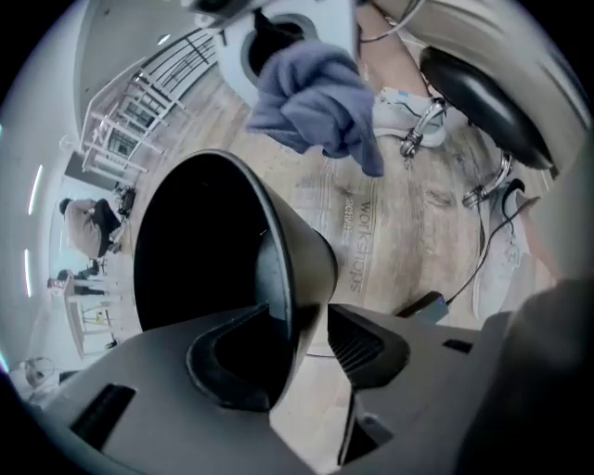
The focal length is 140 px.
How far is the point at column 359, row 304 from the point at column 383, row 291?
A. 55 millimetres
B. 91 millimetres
A.
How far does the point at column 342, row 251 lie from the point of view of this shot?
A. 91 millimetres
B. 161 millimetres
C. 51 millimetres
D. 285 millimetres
D.
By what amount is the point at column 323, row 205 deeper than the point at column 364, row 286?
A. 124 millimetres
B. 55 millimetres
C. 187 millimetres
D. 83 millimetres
B.
